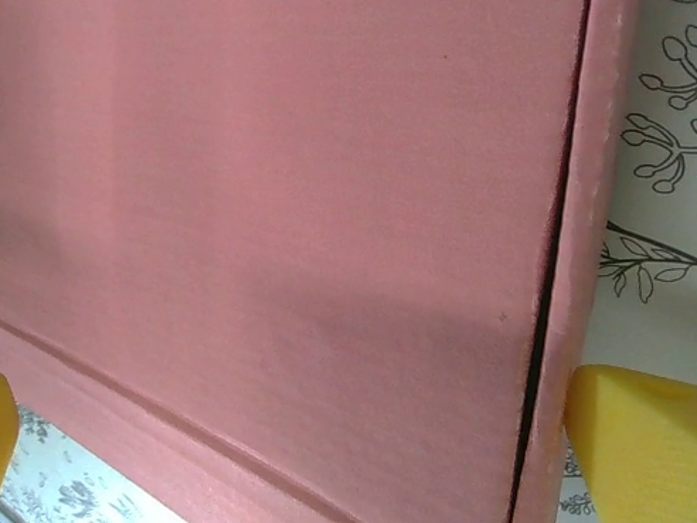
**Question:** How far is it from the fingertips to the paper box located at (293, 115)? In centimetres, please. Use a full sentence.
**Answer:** The gap between the jaw tips and the paper box located at (293, 115) is about 5.2 centimetres.

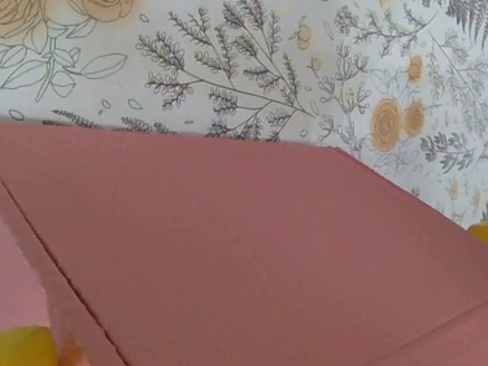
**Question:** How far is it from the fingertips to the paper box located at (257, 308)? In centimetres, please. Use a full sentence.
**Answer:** The gap between the jaw tips and the paper box located at (257, 308) is about 2.6 centimetres.

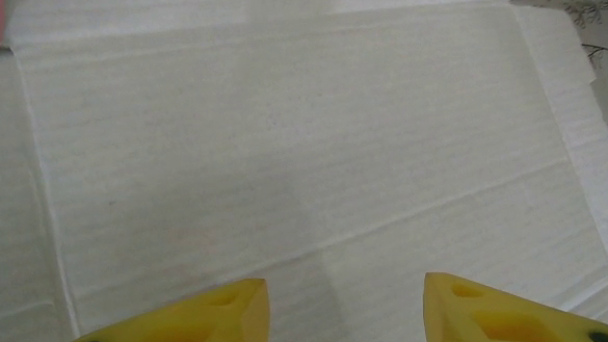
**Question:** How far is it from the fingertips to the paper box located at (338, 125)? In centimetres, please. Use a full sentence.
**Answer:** The gap between the jaw tips and the paper box located at (338, 125) is about 6.3 centimetres.

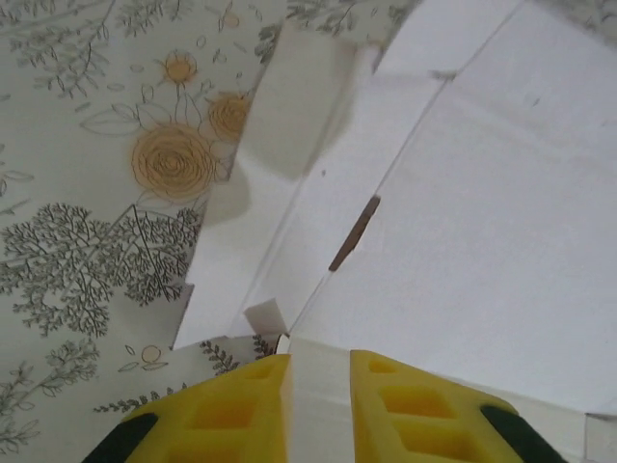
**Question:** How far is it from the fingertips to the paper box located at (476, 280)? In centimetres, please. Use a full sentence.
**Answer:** The gap between the jaw tips and the paper box located at (476, 280) is about 9.6 centimetres.

